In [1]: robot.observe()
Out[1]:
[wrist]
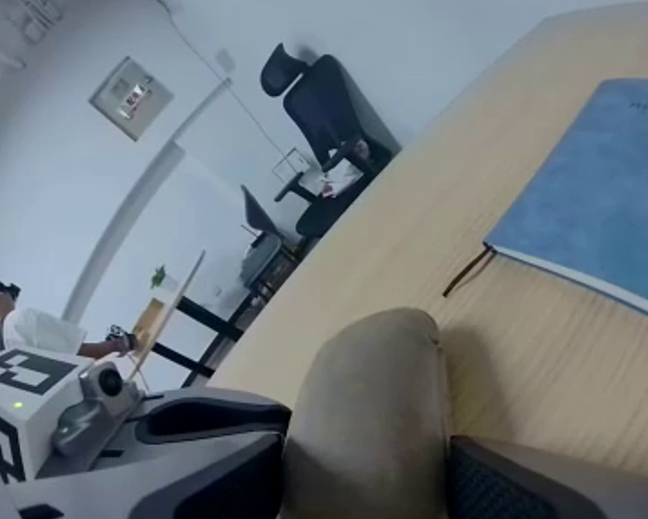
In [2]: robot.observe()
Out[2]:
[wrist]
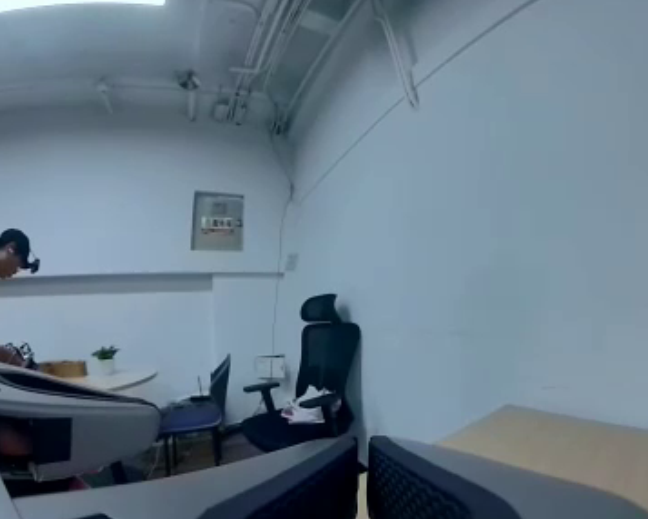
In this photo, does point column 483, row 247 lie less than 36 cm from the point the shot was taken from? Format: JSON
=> {"estimate": false}
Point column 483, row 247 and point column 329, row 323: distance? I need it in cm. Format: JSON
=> {"estimate_cm": 109.1}
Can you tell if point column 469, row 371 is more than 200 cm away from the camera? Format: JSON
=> {"estimate": false}
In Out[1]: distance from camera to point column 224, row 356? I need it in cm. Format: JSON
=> {"estimate_cm": 221.2}
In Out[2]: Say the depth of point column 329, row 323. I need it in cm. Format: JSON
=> {"estimate_cm": 168.0}
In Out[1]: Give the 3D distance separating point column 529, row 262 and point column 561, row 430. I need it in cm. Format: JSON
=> {"estimate_cm": 9.0}
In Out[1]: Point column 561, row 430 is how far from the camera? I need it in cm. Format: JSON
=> {"estimate_cm": 7.0}
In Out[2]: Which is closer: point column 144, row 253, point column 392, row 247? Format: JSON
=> {"estimate": "point column 392, row 247"}
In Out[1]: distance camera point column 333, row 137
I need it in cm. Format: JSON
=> {"estimate_cm": 143.9}
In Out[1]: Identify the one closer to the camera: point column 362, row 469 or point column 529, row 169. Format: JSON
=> {"estimate": "point column 362, row 469"}
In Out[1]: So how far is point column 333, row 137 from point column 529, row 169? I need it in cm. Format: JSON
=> {"estimate_cm": 139.9}
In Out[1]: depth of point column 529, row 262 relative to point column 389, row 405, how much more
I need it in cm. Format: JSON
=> {"estimate_cm": 4.6}
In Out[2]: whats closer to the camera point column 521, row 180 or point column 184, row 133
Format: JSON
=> {"estimate": "point column 521, row 180"}
